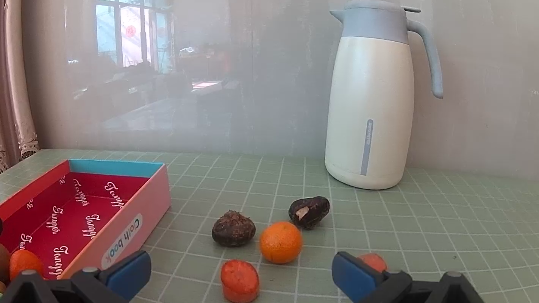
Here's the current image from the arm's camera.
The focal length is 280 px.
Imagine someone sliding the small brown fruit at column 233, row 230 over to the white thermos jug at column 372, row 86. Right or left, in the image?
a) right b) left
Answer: a)
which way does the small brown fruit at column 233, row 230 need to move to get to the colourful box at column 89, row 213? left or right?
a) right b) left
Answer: b)
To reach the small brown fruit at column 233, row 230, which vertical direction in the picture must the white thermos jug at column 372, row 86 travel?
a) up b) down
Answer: b)
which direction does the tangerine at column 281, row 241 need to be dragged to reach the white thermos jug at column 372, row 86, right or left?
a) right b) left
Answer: a)
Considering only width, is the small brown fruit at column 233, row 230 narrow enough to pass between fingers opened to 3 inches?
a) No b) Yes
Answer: b)
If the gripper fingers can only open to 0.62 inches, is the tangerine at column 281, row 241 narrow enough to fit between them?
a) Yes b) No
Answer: b)
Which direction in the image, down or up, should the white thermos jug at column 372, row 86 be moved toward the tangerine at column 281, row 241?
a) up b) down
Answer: b)
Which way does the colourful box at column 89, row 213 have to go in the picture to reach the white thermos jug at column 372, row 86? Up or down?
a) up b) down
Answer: a)
